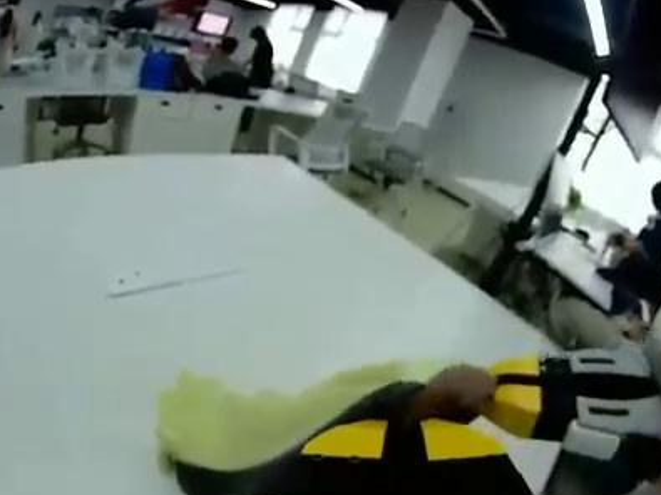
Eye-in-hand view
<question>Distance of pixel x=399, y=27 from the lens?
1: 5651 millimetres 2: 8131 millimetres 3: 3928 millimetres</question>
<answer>3</answer>
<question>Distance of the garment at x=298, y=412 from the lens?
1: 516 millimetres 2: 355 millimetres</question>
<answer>2</answer>
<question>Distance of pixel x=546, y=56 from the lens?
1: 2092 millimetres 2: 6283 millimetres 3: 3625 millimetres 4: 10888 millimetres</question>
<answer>3</answer>
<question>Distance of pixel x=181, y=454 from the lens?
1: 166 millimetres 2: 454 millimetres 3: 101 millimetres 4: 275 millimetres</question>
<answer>4</answer>
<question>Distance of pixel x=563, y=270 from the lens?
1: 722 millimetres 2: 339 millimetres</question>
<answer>1</answer>
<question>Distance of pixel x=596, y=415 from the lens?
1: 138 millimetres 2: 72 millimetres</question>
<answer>1</answer>
